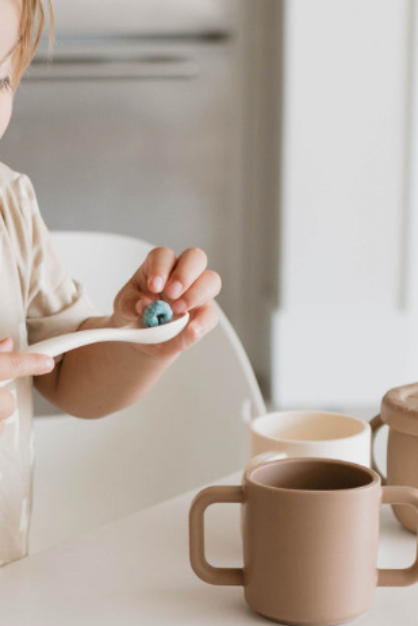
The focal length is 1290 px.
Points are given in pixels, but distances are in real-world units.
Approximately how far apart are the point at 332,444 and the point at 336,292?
2157 millimetres

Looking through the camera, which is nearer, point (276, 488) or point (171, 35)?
point (276, 488)

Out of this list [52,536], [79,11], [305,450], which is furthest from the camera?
[79,11]

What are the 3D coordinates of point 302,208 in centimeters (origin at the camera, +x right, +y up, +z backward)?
(20, 22, -281)

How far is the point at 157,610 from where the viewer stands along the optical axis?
619 millimetres

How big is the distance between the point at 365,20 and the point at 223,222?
1.71 feet

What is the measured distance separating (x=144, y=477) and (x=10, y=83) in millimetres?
532

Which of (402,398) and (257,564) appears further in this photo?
(402,398)

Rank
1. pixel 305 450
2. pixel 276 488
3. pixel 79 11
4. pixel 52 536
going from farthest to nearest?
pixel 79 11 > pixel 52 536 > pixel 305 450 > pixel 276 488

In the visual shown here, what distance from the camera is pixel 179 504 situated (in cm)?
77

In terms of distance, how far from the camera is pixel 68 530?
1147 mm

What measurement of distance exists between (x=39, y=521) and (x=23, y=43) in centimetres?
51

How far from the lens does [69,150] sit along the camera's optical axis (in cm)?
275

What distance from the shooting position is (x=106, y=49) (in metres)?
2.72

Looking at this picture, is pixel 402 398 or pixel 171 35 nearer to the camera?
pixel 402 398

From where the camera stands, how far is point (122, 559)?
0.68 meters

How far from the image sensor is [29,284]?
87cm

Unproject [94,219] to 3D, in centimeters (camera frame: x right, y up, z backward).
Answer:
(-25, 20, -282)

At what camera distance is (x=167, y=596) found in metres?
0.63

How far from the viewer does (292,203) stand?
9.22ft

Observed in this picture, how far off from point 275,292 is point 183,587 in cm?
225

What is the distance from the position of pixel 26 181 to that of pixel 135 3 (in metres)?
1.90

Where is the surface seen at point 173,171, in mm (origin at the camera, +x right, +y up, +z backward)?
(-77, 309, -2812)
